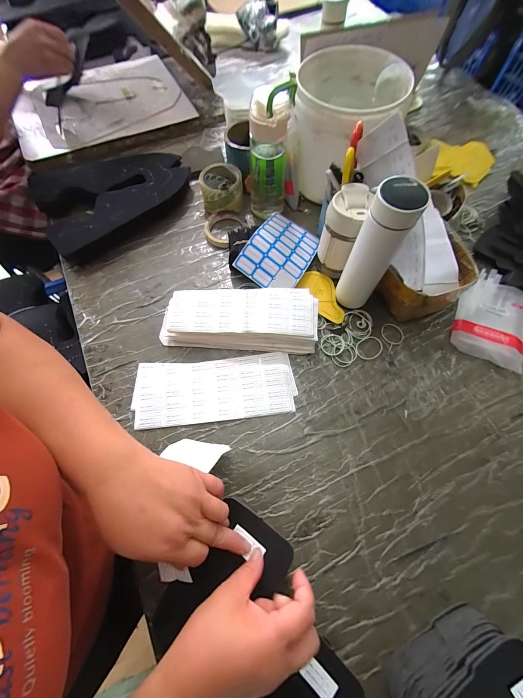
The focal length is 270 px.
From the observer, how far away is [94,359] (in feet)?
1.618

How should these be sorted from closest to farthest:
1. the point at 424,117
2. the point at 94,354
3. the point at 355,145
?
the point at 355,145 → the point at 94,354 → the point at 424,117

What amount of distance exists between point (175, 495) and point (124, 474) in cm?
5.1

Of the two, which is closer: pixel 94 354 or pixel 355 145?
pixel 355 145

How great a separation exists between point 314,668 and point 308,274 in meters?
0.575

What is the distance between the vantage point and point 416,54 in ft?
1.952

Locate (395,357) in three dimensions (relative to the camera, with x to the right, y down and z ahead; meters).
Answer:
(0.243, 0.015, 0.495)

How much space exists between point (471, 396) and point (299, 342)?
0.304m

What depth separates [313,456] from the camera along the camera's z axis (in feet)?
1.422

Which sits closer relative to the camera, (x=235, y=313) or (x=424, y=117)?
(x=235, y=313)

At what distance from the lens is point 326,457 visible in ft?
1.418

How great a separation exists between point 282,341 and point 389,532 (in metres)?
0.326

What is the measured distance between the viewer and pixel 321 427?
452mm

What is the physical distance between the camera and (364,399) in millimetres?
468

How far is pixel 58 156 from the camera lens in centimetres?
67.0

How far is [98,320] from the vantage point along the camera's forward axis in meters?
0.523

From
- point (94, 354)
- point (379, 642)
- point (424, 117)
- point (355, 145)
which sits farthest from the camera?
point (424, 117)

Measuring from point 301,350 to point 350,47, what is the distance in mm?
591

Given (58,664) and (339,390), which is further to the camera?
(339,390)

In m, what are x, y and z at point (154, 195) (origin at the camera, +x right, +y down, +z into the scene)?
(-0.229, -0.329, 0.586)

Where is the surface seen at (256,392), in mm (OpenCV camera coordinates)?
(-9, 75, 468)

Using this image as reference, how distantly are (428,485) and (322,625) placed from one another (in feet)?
0.779

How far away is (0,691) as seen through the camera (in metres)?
0.151
